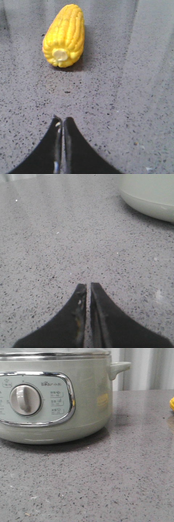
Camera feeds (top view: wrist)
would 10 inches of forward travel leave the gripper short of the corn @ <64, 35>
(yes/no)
No

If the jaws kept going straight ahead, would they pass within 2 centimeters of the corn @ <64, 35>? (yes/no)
No

